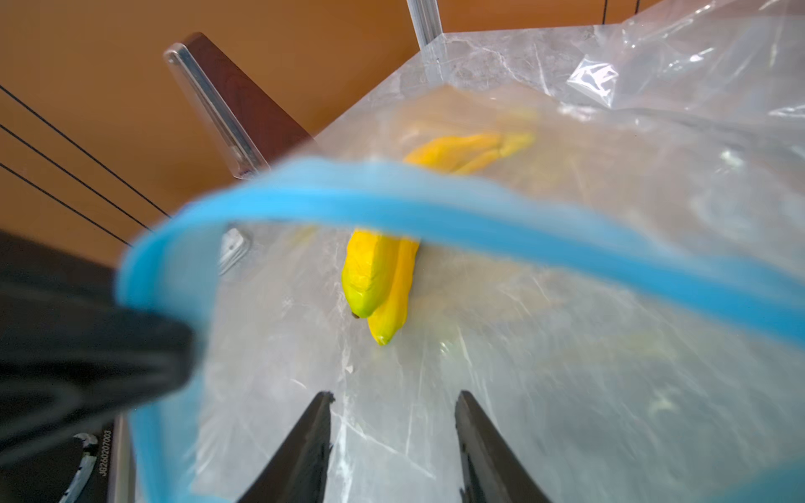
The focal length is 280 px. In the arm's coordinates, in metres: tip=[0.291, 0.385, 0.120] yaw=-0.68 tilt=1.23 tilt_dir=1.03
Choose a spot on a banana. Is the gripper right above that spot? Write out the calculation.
Banana: pixel (367, 281)
Where the gripper would land: (460, 457)
Offset right in the picture ≈ -0.033 m
Offset up in the picture ≈ 0.081 m
Picture right, in the arm's axes = (cos(yaw), sin(yaw)) = (cos(-0.68), sin(-0.68)) = (0.778, -0.629)
Picture up, in the arm's axes = (-sin(yaw), cos(yaw)) = (0.629, 0.778)
Move = offset right · picture right + offset up · picture up = -0.033 · (0.778, -0.629) + 0.081 · (0.629, 0.778) = (0.025, 0.084) m
Target = tip + move = (0.291, 0.385) + (0.025, 0.084) = (0.316, 0.469) m
Length of the move = √(0.025² + 0.084²) = 0.088 m
Lined up (within 0.02 m)? 0.088 ≥ 0.02, so no
